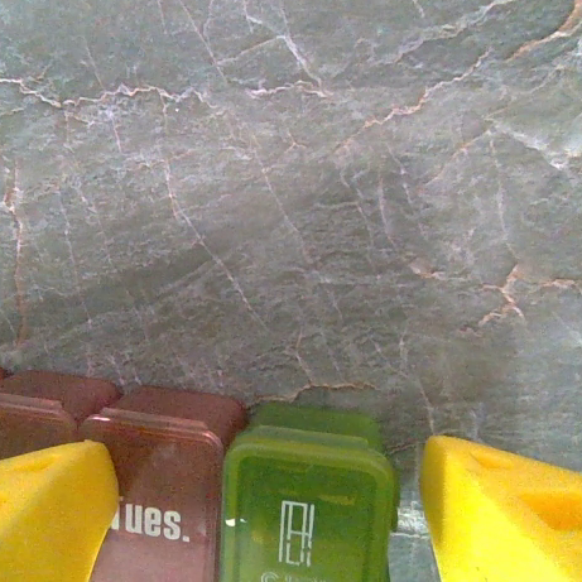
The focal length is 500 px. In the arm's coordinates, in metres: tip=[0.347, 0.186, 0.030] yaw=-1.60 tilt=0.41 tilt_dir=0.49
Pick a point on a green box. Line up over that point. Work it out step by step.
Green box: at (311, 486)
Where the gripper would land: (263, 460)
Gap right in the image: about 0.010 m
Gap up in the image: about 0.000 m
Image right, in the arm's axes = (cos(yaw), sin(yaw)) = (cos(-1.60), sin(-1.60)) = (-0.029, -1.000)
Image up, in the arm's axes = (-sin(yaw), cos(yaw)) = (1.000, -0.029)
Move = gap right * image right + gap up * image up = 0.010 * (-0.029, -1.000) + 0.000 * (1.000, -0.029) = (0.000, -0.010) m
Target = tip + move = (0.347, 0.186) + (0.000, -0.010) = (0.347, 0.176) m
Distance to move = sqrt(0.000^2 + (-0.010)^2) = 0.010 m
Already lined up (within 0.02 m)? 0.010 < 0.02, so yes
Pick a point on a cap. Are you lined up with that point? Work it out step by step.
Cap: at (168, 437)
Where the gripper would land: (263, 460)
Gap right in the image: about -0.017 m
Gap up in the image: about 0.006 m
Image right, in the arm's axes = (cos(yaw), sin(yaw)) = (cos(-1.60), sin(-1.60)) = (-0.029, -1.000)
Image up, in the arm's axes = (-sin(yaw), cos(yaw)) = (1.000, -0.029)
Move = gap right * image right + gap up * image up = -0.017 * (-0.029, -1.000) + 0.006 * (1.000, -0.029) = (0.006, 0.017) m
Target = tip + move = (0.347, 0.186) + (0.006, 0.017) = (0.353, 0.203) m
Distance to move = sqrt(0.006^2 + 0.017^2) = 0.018 m
Lined up (within 0.02 m)? 0.018 < 0.02, so yes
